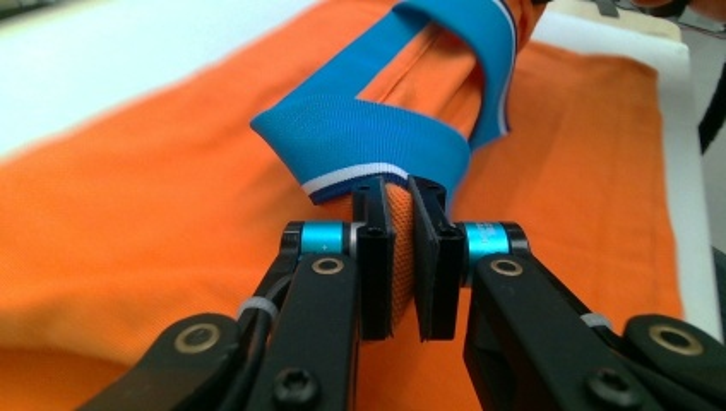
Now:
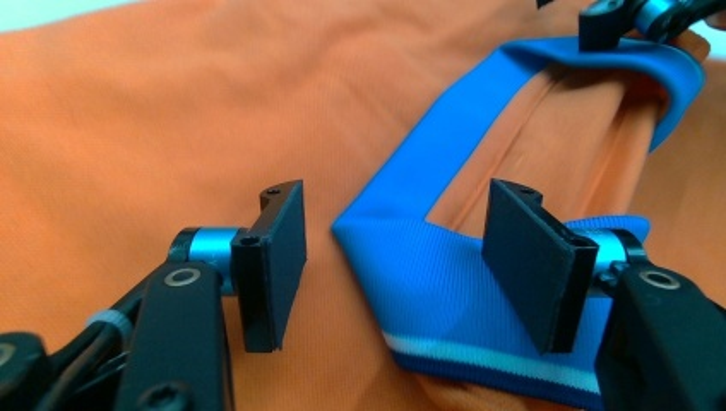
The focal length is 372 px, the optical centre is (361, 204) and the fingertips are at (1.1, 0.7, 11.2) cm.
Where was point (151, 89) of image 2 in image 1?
[139, 153]
